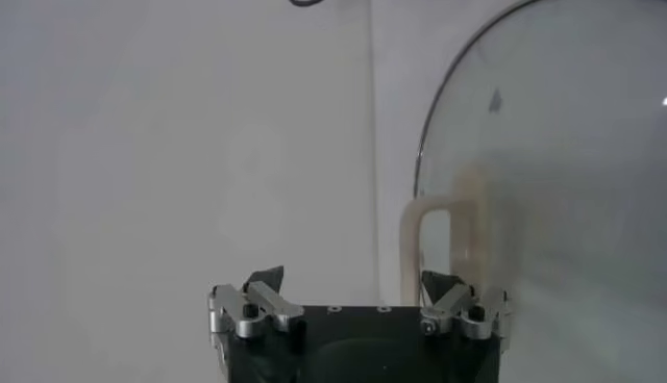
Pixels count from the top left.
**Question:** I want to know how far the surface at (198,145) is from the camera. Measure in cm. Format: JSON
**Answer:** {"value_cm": 45.2}

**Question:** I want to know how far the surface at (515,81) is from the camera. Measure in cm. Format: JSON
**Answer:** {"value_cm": 18.9}

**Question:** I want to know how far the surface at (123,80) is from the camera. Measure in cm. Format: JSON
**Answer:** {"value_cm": 42.7}

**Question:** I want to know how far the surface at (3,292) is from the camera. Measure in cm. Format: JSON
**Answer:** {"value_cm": 44.4}

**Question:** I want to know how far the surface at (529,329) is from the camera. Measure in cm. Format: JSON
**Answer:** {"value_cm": 18.9}

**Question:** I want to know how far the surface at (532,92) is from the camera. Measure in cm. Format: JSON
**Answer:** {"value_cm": 17.7}

